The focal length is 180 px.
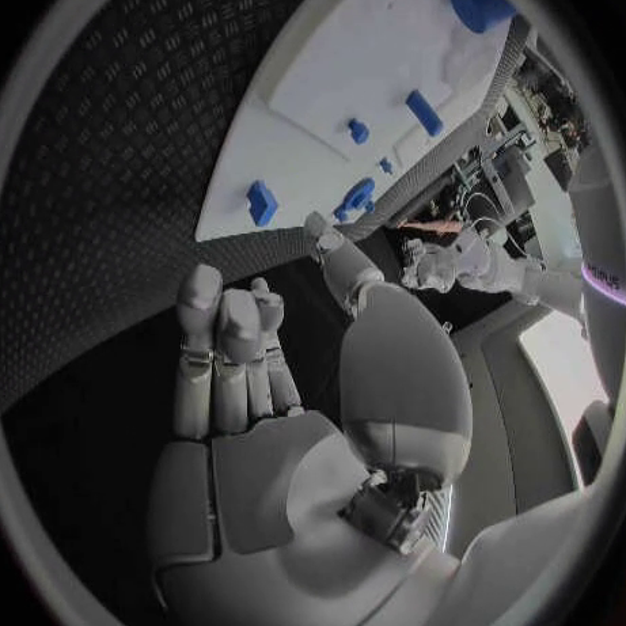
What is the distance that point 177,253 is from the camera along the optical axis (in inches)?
5.24

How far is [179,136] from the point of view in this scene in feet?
0.207

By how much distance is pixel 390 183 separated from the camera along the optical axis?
1.107 ft

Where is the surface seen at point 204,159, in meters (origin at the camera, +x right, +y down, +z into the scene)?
(-0.067, -0.076, 0.086)

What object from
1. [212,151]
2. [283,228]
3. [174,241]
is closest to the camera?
[212,151]

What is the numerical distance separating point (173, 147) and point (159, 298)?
146 mm

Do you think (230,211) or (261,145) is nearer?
(261,145)

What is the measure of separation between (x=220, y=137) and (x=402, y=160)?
27.9 cm

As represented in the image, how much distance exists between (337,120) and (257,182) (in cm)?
7.2

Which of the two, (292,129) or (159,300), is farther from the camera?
(159,300)

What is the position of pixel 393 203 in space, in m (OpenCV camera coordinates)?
(0.269, -0.291, 0.536)

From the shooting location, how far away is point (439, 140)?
25.2cm

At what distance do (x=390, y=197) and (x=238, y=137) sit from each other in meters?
0.490

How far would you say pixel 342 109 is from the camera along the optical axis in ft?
0.303

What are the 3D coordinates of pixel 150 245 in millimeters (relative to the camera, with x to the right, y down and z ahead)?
(-123, -41, 101)

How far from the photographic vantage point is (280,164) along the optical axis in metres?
0.127

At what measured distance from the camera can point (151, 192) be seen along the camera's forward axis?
7.4 centimetres

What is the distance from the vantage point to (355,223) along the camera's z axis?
0.467m

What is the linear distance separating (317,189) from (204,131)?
0.484 ft

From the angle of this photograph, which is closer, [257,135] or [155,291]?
[257,135]

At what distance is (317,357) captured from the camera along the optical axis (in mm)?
795

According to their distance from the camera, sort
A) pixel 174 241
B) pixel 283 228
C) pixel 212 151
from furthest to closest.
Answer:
1. pixel 283 228
2. pixel 174 241
3. pixel 212 151

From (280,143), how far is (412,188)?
587 mm
